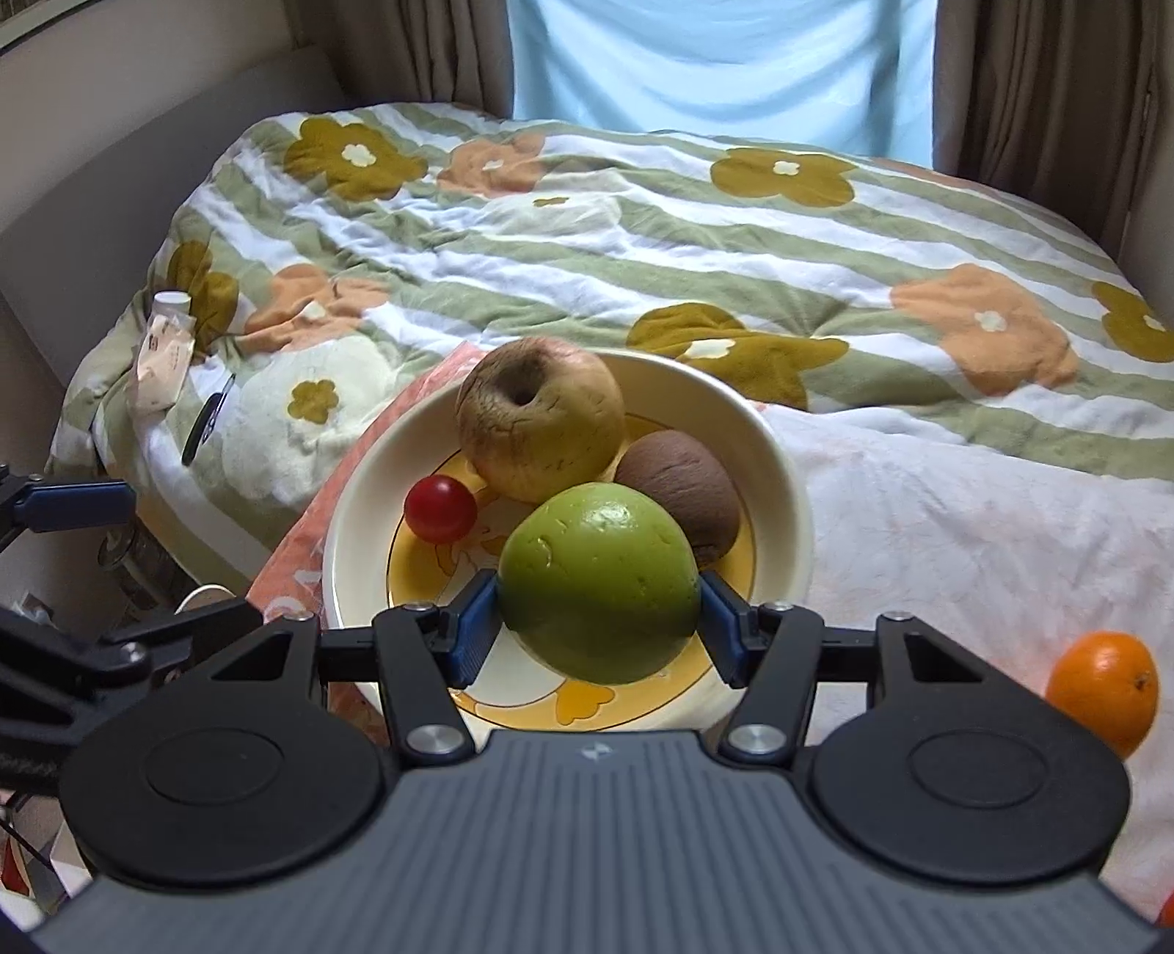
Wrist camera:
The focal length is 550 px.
Given that the brown kiwi won't move, must the white cloth seen at <954, 528> go left or right to reach it?
a: left
b: right
Answer: a
I need the image direction: is the crumpled packet up or down from the white cloth seen at <954, 528> in this shot?
a: up
b: down
Answer: a
Is the green apple seen at <599, 580> a place that the crumpled packet reaches by moving closer to the camera or farther from the camera?
a: closer
b: farther
Answer: a
Toward which side of the frame must the cream bowl seen at <789, 506> be moved to get to the small red tomato seen at <441, 508>? Select left or right.
a: left
b: right
Answer: a
Relative to the wrinkled tan apple seen at <544, 425>, tell me if the cream bowl seen at <789, 506> is right or left in the image.
a: left
b: right
Answer: b
To place the white cloth seen at <954, 528> at the green apple seen at <599, 580>, which direction across the image would it travel, left or right?
a: right
b: left
Answer: b
The wrinkled tan apple seen at <544, 425> is the target. Which way does the crumpled packet have to move in the image to reach it, right or left?
a: right
b: left
Answer: a
